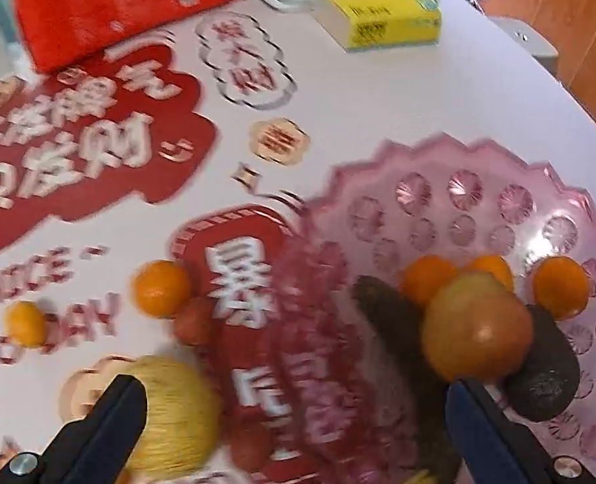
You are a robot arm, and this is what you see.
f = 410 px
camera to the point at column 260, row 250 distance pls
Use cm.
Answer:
29.7 centimeters
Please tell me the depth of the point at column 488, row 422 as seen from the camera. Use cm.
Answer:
8.3 centimeters
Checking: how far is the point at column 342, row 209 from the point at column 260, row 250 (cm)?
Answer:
7.8 centimeters
